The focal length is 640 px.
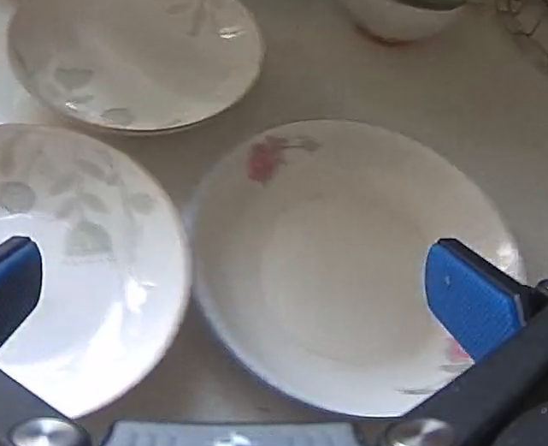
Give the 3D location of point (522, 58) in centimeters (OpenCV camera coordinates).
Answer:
(24.3, -15.0, 57.2)

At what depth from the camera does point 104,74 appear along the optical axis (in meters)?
0.45

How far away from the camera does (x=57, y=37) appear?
446 mm

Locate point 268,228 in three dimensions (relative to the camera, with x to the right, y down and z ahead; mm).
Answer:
(-3, 4, 396)

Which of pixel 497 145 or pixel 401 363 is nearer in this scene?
pixel 401 363

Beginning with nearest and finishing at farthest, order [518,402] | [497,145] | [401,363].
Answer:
1. [518,402]
2. [401,363]
3. [497,145]

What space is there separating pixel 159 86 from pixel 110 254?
0.15 metres

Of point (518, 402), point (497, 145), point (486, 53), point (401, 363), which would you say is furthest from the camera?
point (486, 53)

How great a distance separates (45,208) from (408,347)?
23.1cm

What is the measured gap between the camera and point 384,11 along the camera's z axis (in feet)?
1.58

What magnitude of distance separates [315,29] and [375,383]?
0.31 meters

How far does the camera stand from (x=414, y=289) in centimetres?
39.4

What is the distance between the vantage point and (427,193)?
42.2cm

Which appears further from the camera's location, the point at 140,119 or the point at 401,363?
the point at 140,119

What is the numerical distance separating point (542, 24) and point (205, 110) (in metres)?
0.40

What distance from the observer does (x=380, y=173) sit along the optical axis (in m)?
0.42

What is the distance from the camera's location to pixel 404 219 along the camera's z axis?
42.2 centimetres

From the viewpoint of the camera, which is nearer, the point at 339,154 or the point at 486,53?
the point at 339,154

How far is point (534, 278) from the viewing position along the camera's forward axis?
42.3 cm

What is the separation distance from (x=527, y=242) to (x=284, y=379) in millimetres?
222

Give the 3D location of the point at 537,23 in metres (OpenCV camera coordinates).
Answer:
(0.281, -0.199, 0.612)

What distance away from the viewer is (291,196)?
0.41 meters

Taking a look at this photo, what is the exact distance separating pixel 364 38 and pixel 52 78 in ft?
0.88
